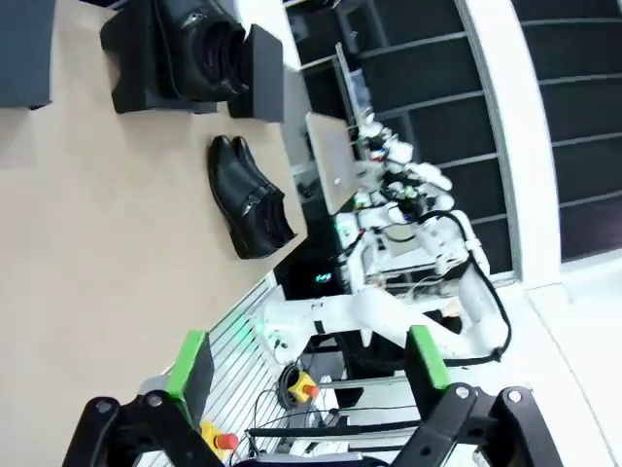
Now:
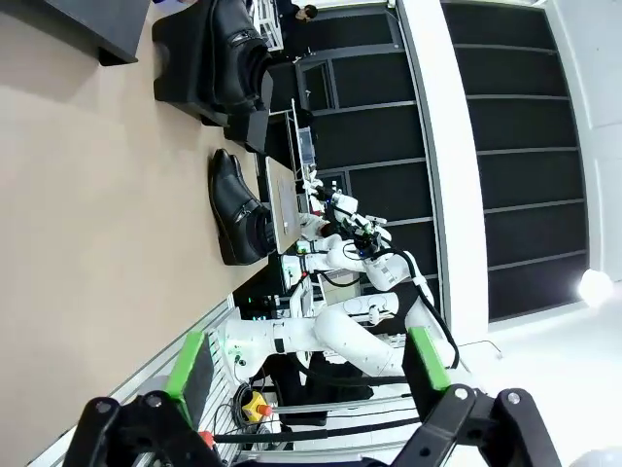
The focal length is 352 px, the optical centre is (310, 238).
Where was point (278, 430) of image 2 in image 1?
[333, 406]
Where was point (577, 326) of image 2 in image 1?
out of view
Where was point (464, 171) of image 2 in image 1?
[525, 103]
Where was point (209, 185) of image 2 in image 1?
[210, 178]
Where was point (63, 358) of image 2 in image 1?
[41, 416]
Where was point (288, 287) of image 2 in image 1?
[344, 247]
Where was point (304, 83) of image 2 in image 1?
[349, 25]
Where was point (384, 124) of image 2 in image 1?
[436, 59]
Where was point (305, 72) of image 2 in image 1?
[348, 14]
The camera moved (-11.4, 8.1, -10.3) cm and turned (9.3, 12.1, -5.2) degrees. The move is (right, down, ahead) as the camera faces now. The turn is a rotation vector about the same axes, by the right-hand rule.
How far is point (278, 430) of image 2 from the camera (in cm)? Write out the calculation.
Match in image 1: (333, 406)
Lens distortion: too large to triangulate
Depth by eye ≈ 128.1 cm
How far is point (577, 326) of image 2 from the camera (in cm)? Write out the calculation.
Match in image 1: out of view, so can't triangulate
Depth by eye ≈ 361.8 cm
